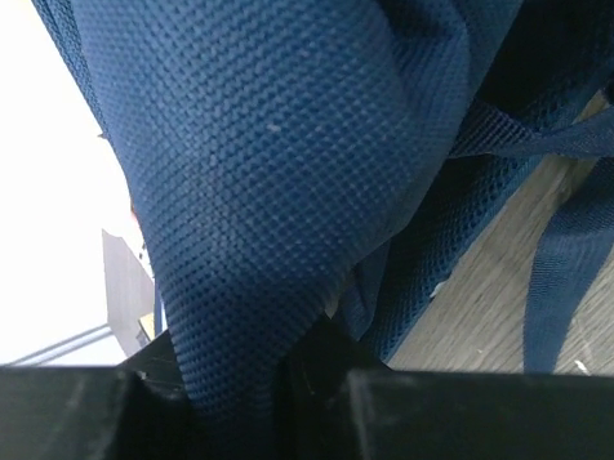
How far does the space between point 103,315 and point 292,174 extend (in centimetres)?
106.9

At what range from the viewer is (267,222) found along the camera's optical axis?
0.220 ft

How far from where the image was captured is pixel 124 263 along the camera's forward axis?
30.09 inches

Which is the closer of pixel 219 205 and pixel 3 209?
pixel 219 205

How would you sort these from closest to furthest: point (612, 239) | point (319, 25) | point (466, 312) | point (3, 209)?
point (319, 25) < point (612, 239) < point (466, 312) < point (3, 209)

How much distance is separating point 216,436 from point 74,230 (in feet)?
2.781

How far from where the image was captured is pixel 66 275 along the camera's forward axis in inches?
34.92

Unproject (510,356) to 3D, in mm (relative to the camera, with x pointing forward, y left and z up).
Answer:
(266, -104, -65)

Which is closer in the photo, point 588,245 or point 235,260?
point 235,260

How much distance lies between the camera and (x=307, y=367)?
8.1 cm

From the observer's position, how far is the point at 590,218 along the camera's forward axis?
207 millimetres

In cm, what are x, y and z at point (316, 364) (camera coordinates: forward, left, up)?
(8.2, -0.1, -2.2)

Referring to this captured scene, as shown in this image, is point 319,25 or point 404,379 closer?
point 404,379

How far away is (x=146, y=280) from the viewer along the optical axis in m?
0.703

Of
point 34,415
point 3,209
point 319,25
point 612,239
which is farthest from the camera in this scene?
point 3,209

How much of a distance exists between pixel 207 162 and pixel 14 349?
1.060 metres

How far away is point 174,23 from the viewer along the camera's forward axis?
60mm

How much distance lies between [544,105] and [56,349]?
105.6cm

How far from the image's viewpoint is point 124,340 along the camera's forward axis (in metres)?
0.926

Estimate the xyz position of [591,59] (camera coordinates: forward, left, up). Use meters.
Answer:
(0.168, -0.092, 0.055)

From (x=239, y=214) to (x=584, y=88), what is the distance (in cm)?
14.9

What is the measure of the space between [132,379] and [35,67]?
0.698 meters

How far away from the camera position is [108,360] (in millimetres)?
1024
